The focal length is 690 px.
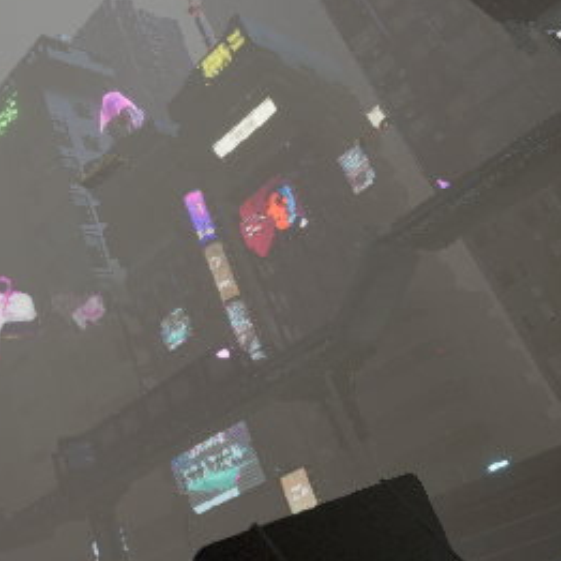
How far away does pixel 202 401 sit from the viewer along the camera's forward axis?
4964 centimetres

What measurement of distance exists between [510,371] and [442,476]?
13562mm

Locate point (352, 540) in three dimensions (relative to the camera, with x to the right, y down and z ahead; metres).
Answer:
(1.29, 4.96, 15.06)

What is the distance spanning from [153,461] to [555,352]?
30.0 metres

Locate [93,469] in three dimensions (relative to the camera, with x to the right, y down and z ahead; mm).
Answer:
(-15165, 14470, 56604)

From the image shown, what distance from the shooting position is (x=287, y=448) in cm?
5844

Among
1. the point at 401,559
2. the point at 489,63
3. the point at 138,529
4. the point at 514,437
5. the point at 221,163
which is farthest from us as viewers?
the point at 138,529

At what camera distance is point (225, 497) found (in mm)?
61177

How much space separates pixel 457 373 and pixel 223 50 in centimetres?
3492

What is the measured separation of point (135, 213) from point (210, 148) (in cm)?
1174

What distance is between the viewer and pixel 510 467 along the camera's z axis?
124 ft

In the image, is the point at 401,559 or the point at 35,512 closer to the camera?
the point at 401,559

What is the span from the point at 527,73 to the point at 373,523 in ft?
128

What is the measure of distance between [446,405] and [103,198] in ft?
141

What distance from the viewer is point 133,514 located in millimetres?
74738

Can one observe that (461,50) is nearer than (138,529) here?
Yes

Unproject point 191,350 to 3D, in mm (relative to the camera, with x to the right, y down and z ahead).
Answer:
(-8636, 5979, 65711)

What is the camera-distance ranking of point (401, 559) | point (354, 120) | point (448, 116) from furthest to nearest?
point (354, 120) → point (448, 116) → point (401, 559)

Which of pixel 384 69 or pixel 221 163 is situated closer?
pixel 384 69

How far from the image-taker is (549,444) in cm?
5758

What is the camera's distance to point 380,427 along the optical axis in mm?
54561

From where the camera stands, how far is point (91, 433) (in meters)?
56.8

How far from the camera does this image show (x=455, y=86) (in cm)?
5000
